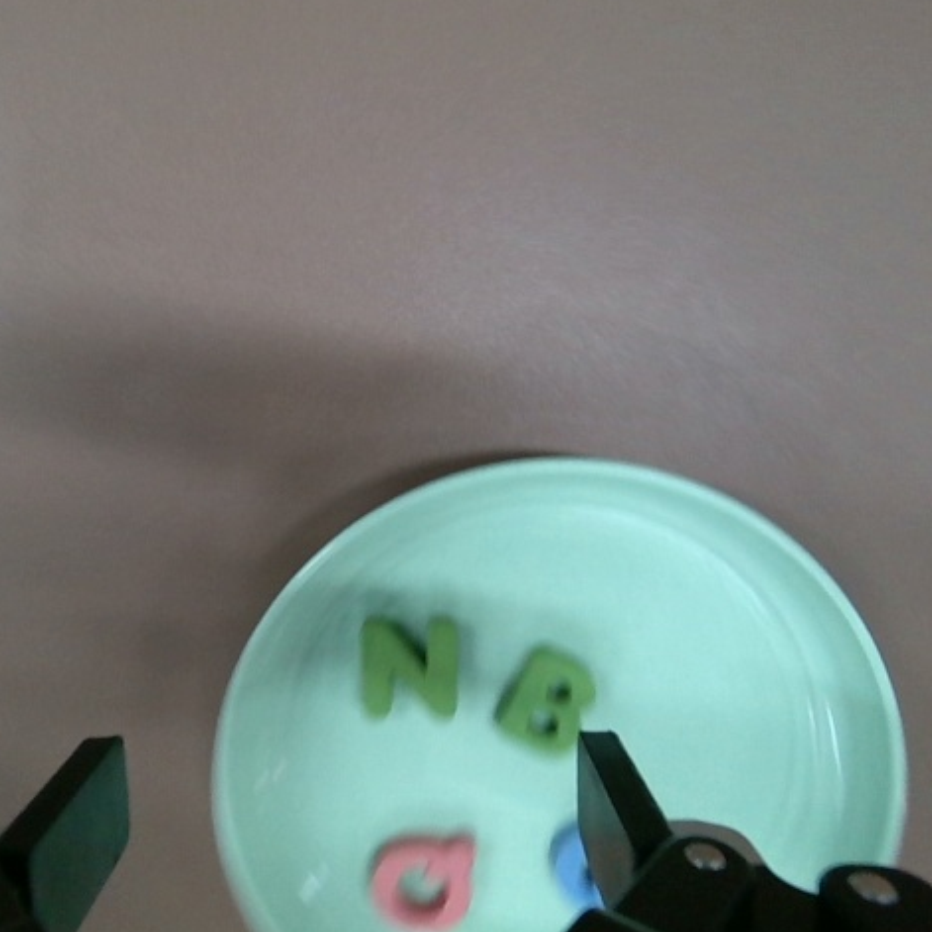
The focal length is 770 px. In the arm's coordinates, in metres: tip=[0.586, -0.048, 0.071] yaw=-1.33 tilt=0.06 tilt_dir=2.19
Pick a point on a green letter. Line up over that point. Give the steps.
Green letter: pixel (394, 657)
Where the gripper would land: (376, 634)
Error right in the image: about 0.006 m
Error up in the image: about -0.007 m
Image right, in the arm's axes = (cos(yaw), sin(yaw)) = (cos(-1.33), sin(-1.33)) = (0.238, -0.971)
Image up, in the arm's axes = (-sin(yaw), cos(yaw)) = (0.971, 0.238)
Move = error right * image right + error up * image up = 0.006 * (0.238, -0.971) + (-0.007) * (0.971, 0.238) = (-0.005, -0.007) m
New position = tip + move = (0.586, -0.048) + (-0.005, -0.007) = (0.581, -0.055) m
Length of the move = sqrt((-0.005)^2 + (-0.007)^2) = 0.009 m
Lined up to begin with (within 0.02 m)? 0.009 < 0.02, so yes
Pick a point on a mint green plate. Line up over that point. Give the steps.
Mint green plate: pixel (743, 687)
Where the gripper would land: (376, 634)
Error right in the image: about 0.112 m
Error up in the image: about -0.018 m
Image right, in the arm's axes = (cos(yaw), sin(yaw)) = (cos(-1.33), sin(-1.33)) = (0.238, -0.971)
Image up, in the arm's axes = (-sin(yaw), cos(yaw)) = (0.971, 0.238)
Move = error right * image right + error up * image up = 0.112 * (0.238, -0.971) + (-0.018) * (0.971, 0.238) = (0.009, -0.113) m
New position = tip + move = (0.586, -0.048) + (0.009, -0.113) = (0.595, -0.161) m
Length of the move = sqrt(0.009^2 + (-0.113)^2) = 0.113 m
Lined up to begin with (within 0.02 m)? 0.113 >= 0.02, so no
